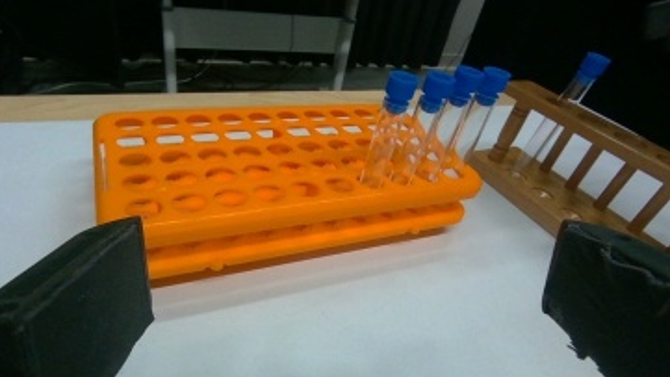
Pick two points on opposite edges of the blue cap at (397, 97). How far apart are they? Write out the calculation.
Real size ~ 2.3 cm
Edges: (392, 113), (406, 72)
Size in pixels = sqrt((406 - 392)**2 + (113 - 72)**2) = 43 px
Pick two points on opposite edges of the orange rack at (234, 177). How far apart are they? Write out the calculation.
Real size ~ 24.0 cm
Edges: (97, 197), (479, 179)
Size in pixels = sqrt((479 - 97)**2 + (197 - 179)**2) = 382 px
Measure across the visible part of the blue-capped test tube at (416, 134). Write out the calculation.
Real size ~ 7.1 cm
Edges: (397, 183), (442, 73)
Size in pixels = sqrt((442 - 397)**2 + (183 - 73)**2) = 119 px
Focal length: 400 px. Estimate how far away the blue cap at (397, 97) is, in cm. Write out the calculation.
Depth = focal length * real size / size in pixels = 400 * 2.3 / 43 = 21.4 cm
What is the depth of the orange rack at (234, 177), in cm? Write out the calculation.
Depth = focal length * real size / size in pixels = 400 * 24.0 / 382 = 25.1 cm
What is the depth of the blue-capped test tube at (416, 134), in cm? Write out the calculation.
Depth = focal length * real size / size in pixels = 400 * 7.1 / 119 = 23.9 cm
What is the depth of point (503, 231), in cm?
32.0
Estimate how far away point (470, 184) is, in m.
0.276
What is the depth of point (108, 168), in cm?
22.5
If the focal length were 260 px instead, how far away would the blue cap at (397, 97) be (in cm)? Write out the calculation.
Depth = focal length * real size / size in pixels = 260 * 2.3 / 43 = 13.9 cm
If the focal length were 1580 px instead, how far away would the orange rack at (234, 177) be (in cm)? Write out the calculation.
Depth = focal length * real size / size in pixels = 1580 * 24.0 / 382 = 99.3 cm
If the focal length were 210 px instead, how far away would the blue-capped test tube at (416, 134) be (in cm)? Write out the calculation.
Depth = focal length * real size / size in pixels = 210 * 7.1 / 119 = 12.5 cm
